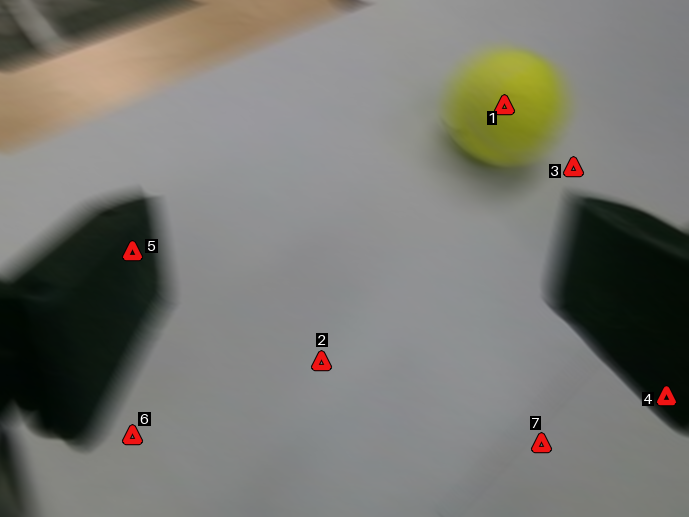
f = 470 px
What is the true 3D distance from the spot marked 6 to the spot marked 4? 19.6cm
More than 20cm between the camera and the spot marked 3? yes
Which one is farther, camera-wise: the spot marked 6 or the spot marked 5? the spot marked 6
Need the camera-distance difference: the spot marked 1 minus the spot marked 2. 3.5cm
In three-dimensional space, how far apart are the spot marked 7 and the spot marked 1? 17.3cm
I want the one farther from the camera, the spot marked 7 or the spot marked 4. the spot marked 7
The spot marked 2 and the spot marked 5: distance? 14.9cm
